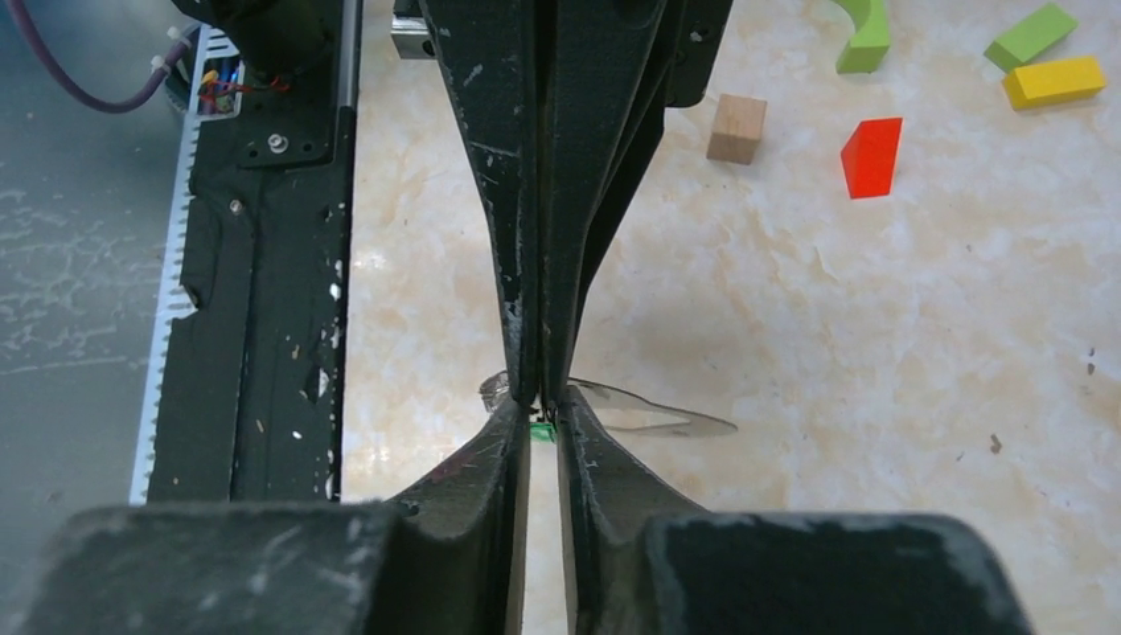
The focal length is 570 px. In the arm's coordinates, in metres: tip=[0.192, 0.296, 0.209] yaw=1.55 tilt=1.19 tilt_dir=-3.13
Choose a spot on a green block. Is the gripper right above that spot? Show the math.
Green block: pixel (1025, 52)
Spot straight below the gripper: (545, 400)
Gap right in the image ~ 0.302 m
Gap up in the image ~ 0.261 m
Image right, in the arm's axes = (cos(yaw), sin(yaw)) = (cos(1.55), sin(1.55)) = (0.021, 1.000)
Image up, in the arm's axes = (-sin(yaw), cos(yaw)) = (-1.000, 0.021)
Move = gap right * image right + gap up * image up = 0.302 * (0.021, 1.000) + 0.261 * (-1.000, 0.021) = (-0.255, 0.307) m
New position = tip + move = (0.192, 0.296) + (-0.255, 0.307) = (-0.063, 0.603) m
Length of the move = sqrt((-0.255)**2 + 0.307**2) = 0.399 m
Lined up (within 0.02 m)? 0.399 >= 0.02, so no
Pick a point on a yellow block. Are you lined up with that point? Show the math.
Yellow block: pixel (1052, 82)
Spot straight below the gripper: (545, 400)
Gap right in the image ~ 0.313 m
Gap up in the image ~ 0.236 m
Image right, in the arm's axes = (cos(yaw), sin(yaw)) = (cos(1.55), sin(1.55)) = (0.021, 1.000)
Image up, in the arm's axes = (-sin(yaw), cos(yaw)) = (-1.000, 0.021)
Move = gap right * image right + gap up * image up = 0.313 * (0.021, 1.000) + 0.236 * (-1.000, 0.021) = (-0.229, 0.318) m
New position = tip + move = (0.192, 0.296) + (-0.229, 0.318) = (-0.037, 0.614) m
Length of the move = sqrt((-0.229)**2 + 0.318**2) = 0.392 m
Lined up (within 0.02 m)? 0.392 >= 0.02, so no
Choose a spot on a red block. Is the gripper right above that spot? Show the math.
Red block: pixel (870, 151)
Spot straight below the gripper: (545, 400)
Gap right in the image ~ 0.187 m
Gap up in the image ~ 0.185 m
Image right, in the arm's axes = (cos(yaw), sin(yaw)) = (cos(1.55), sin(1.55)) = (0.021, 1.000)
Image up, in the arm's axes = (-sin(yaw), cos(yaw)) = (-1.000, 0.021)
Move = gap right * image right + gap up * image up = 0.187 * (0.021, 1.000) + 0.185 * (-1.000, 0.021) = (-0.181, 0.191) m
New position = tip + move = (0.192, 0.296) + (-0.181, 0.191) = (0.011, 0.487) m
Length of the move = sqrt((-0.181)**2 + 0.191**2) = 0.263 m
Lined up (within 0.02 m)? 0.263 >= 0.02, so no
